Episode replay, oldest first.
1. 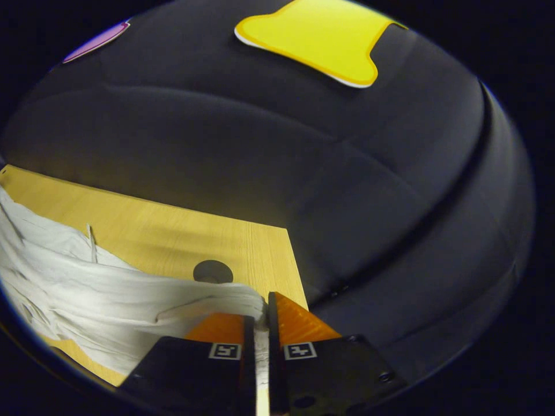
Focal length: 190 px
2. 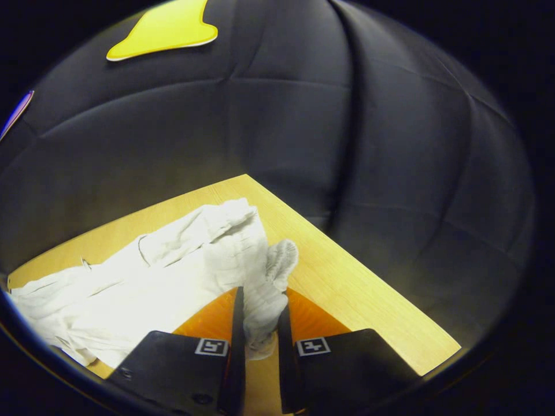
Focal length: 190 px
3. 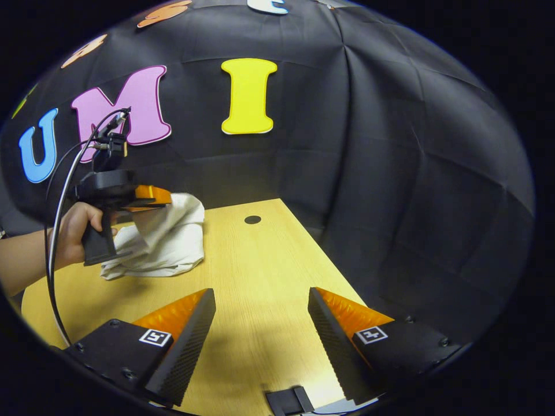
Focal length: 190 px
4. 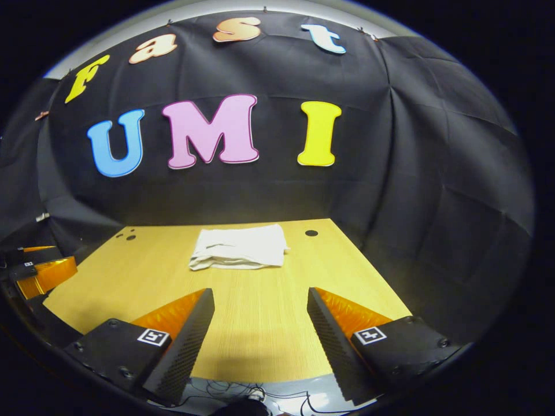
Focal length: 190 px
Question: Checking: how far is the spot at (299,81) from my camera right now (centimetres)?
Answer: 57.5 cm

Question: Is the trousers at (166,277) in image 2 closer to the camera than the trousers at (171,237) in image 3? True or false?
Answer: true

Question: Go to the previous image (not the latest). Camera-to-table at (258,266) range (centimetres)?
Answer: 40.1 cm

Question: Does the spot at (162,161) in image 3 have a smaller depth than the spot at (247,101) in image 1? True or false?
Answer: false

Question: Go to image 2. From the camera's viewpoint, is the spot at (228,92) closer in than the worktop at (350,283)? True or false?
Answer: false

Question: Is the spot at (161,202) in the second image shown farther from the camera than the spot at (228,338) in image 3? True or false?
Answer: true

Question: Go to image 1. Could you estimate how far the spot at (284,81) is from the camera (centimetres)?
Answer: 15.2 cm

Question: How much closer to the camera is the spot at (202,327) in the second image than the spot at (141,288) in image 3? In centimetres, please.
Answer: 23.8 cm

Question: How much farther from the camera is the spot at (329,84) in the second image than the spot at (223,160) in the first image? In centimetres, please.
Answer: 7.1 cm

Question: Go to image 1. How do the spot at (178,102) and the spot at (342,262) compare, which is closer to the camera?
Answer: the spot at (178,102)

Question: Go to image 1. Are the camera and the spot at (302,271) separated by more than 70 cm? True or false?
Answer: false

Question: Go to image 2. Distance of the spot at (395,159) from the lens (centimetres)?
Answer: 33.0 cm

